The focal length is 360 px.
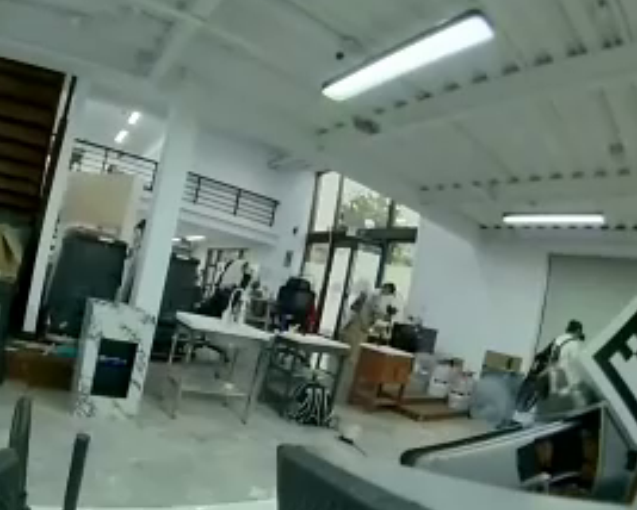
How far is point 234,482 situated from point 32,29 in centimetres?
360.3

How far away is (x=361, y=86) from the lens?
8.021 feet

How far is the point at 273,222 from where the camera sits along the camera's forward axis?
5424 millimetres

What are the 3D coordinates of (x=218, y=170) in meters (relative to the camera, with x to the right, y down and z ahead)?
(-1.316, -1.197, 4.866)

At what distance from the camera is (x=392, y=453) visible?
3150 mm

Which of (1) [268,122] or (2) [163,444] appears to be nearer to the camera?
(2) [163,444]

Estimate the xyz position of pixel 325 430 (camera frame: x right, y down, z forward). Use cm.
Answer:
(15.2, 162.0, 332.1)

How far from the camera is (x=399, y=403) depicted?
4716 millimetres

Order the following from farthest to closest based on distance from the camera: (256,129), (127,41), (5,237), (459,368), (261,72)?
(459,368) → (256,129) → (261,72) → (127,41) → (5,237)

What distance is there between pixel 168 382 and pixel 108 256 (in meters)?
1.293

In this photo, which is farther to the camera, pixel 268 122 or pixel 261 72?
pixel 268 122

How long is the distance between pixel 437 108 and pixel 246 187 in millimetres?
2922

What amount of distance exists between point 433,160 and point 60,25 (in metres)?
3.884

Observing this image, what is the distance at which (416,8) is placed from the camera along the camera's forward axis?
208.3 cm

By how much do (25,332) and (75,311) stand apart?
468 millimetres

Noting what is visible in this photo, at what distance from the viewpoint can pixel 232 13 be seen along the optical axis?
217.8 cm

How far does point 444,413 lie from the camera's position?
499.3 cm

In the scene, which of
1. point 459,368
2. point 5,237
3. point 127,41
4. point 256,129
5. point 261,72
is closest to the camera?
point 5,237

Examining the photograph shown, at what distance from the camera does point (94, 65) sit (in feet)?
7.516

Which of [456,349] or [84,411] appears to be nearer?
[84,411]

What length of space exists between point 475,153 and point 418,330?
10.192ft

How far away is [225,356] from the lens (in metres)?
3.687

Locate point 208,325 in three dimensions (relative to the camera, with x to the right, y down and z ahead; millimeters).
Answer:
(-856, 575, 2816)
